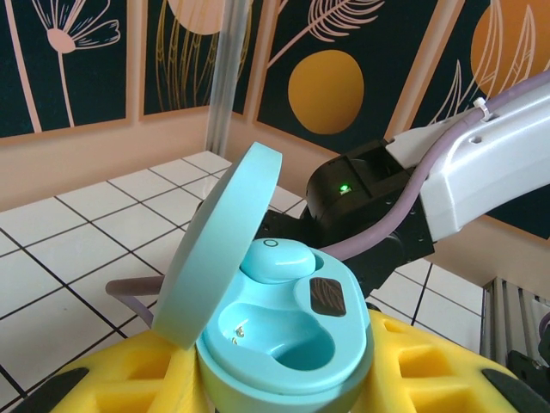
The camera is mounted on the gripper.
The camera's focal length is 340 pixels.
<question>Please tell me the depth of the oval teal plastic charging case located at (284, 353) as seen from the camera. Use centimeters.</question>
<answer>Estimated at 7.7 centimeters.</answer>
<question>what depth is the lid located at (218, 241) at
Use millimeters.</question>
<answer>66 millimeters, roughly.</answer>
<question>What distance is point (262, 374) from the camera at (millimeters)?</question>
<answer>About 64 millimeters.</answer>
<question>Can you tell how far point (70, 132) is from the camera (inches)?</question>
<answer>Estimated at 22.7 inches.</answer>
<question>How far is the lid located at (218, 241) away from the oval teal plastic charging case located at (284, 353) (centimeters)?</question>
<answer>Around 3.2 centimeters.</answer>
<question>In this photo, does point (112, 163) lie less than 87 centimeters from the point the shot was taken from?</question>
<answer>Yes</answer>
